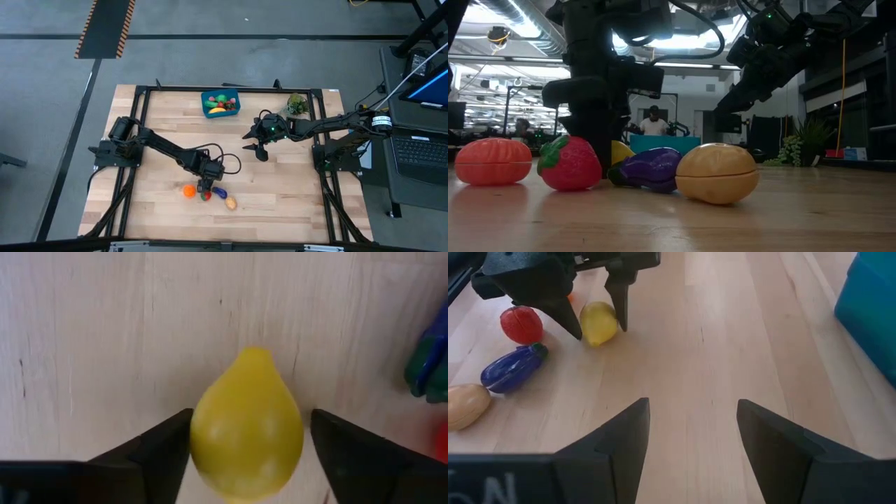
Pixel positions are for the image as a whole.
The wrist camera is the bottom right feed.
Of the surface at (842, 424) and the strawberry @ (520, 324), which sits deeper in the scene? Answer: the strawberry @ (520, 324)
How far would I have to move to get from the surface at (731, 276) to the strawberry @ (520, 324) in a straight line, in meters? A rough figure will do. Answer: 0.29 meters
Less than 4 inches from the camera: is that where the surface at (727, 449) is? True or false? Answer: false
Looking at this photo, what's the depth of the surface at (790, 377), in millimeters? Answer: 231 millimeters
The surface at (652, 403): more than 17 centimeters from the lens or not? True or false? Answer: true
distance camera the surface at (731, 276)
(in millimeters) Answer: 328 millimeters
